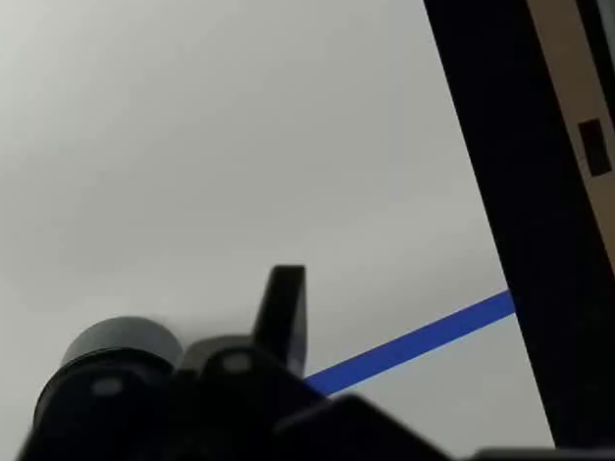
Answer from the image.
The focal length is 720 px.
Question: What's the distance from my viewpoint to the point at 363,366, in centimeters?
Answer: 62.7 cm

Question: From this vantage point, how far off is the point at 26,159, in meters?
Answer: 0.545 m

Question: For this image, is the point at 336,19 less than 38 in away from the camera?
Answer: Yes

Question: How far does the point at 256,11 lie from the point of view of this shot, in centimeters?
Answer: 55.3 cm

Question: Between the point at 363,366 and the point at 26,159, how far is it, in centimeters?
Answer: 31.7 cm

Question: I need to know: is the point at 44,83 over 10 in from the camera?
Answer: Yes

